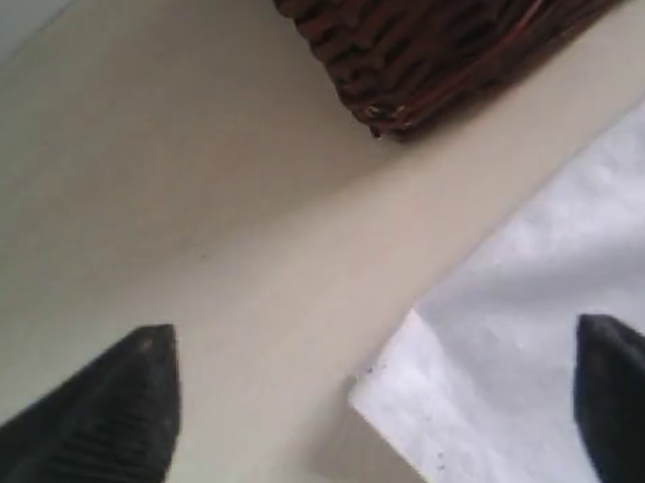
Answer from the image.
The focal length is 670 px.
Which would the camera see as farther away: the spot at <313, 96> or the spot at <394, 54>? The spot at <313, 96>
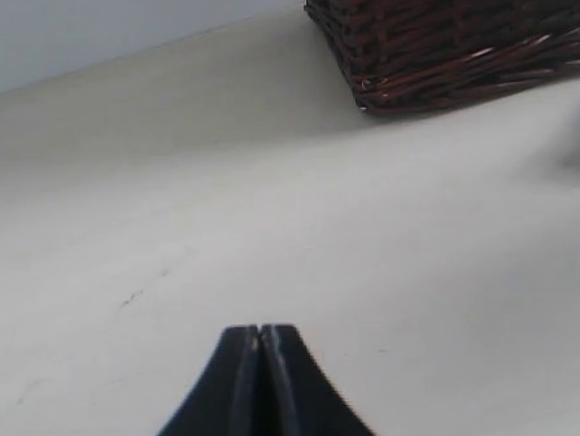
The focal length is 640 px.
Which would the camera see as farther away: the spot at <423, 27> or the spot at <367, 402>? The spot at <423, 27>
